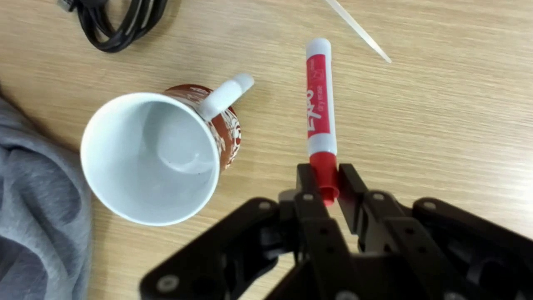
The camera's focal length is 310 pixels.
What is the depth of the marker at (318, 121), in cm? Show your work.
True span ≈ 1.5 cm
Edges: (307, 122), (334, 121)
Span in pixels = sqrt((334 - 307)^2 + (122 - 121)^2) = 27 px
Depth = focal length * true span / span in pixels = 310 * 1.5 / 27 = 17.2 cm
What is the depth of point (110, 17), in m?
0.26
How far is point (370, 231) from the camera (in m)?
0.12
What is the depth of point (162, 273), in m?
0.09
